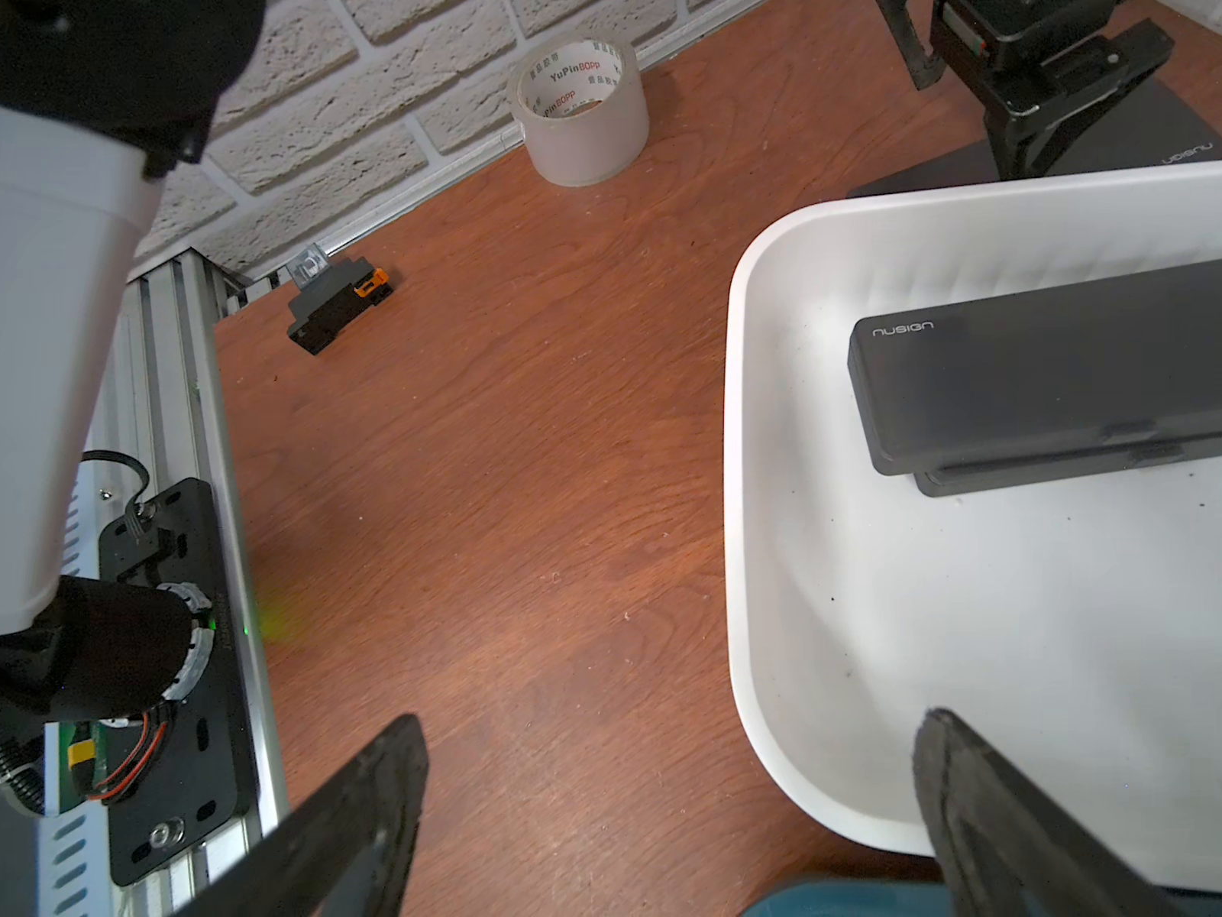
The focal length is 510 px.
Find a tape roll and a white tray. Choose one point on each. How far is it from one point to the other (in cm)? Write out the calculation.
Tape roll: at (566, 128), depth: about 35.8 cm
White tray: at (1171, 628), depth: about 22.2 cm
Offset in the image plane: about 40.4 cm
Depth offset = 35.8 - 22.2 = 13.6 cm
Straight-line distance = sqrt(offset in the image plane^2 + depth offset^2) = sqrt(40.4^2 + 13.6^2) = 42.6 cm
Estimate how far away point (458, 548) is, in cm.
30.0
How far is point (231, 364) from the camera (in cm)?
38.2
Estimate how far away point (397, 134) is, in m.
0.446
